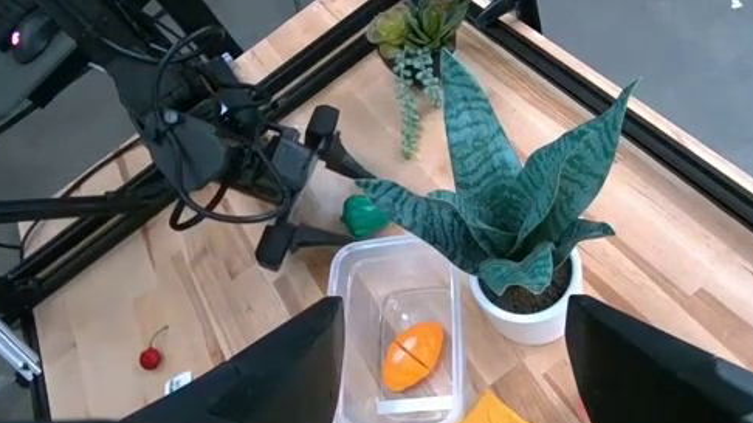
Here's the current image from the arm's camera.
Operator: Turn the image upside down: which of the green plant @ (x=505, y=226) or the orange toy fruit @ (x=409, y=360) would now appear lower?
Robot: the green plant
Operator: The green plant would vanish from the frame earliest under a pan in which direction, left or right?
Robot: left
Operator: If this photo were rotated 360 degrees, which side would the green plant be on, right or left?
Robot: right
